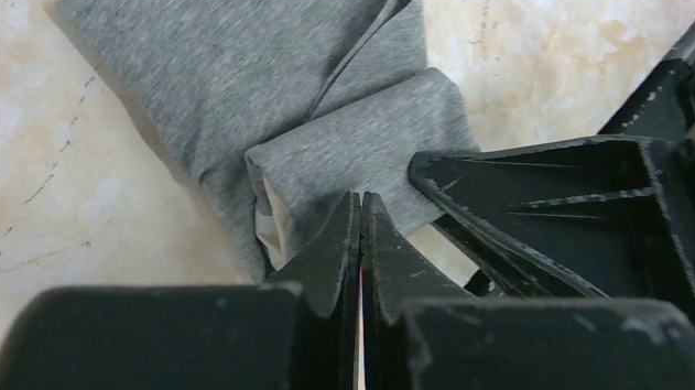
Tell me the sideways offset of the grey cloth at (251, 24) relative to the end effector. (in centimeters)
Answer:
Estimate: 3.6 centimeters left.
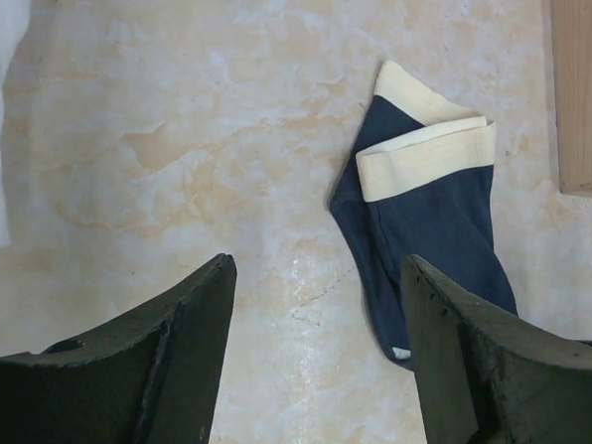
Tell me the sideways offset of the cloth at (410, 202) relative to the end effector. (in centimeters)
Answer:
Estimate: 7.7 centimeters right.
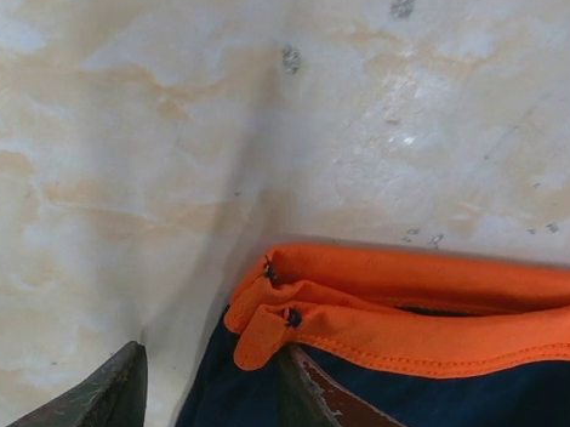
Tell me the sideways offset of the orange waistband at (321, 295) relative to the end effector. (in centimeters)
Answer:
Estimate: 2.9 centimeters right.
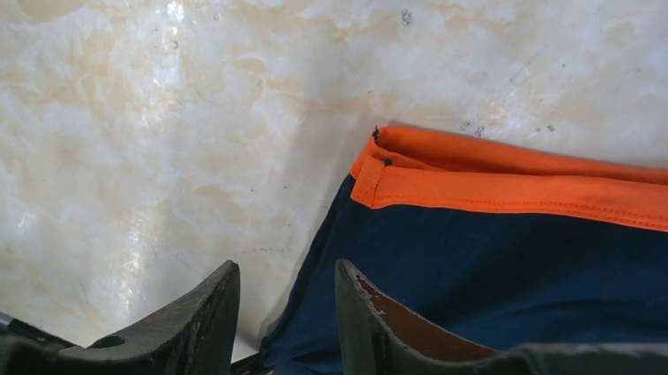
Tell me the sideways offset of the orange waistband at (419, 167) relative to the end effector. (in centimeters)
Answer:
Estimate: 5.9 centimeters right.
